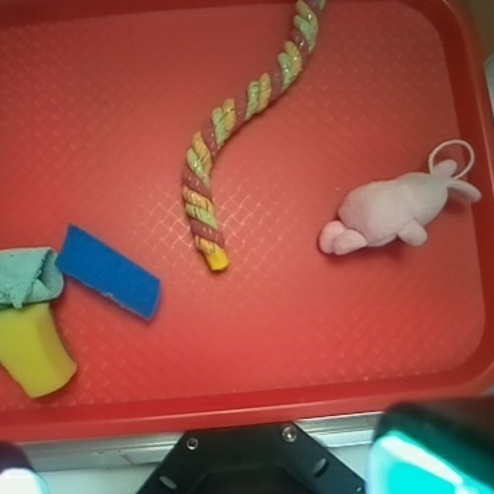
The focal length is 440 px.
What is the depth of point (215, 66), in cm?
32.3
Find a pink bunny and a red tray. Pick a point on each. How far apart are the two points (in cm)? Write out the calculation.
Pink bunny: at (389, 212), depth ≈ 28.9 cm
Red tray: at (342, 333), depth ≈ 31.3 cm
Difference in the image plane ≈ 8.5 cm
Depth difference = 31.3 − 28.9 = 2.4 cm
Distance = √(difference in the image plane² + depth difference²) = √(8.5² + 2.4²) = 8.8 cm
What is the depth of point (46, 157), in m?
0.318
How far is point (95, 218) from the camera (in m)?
0.316
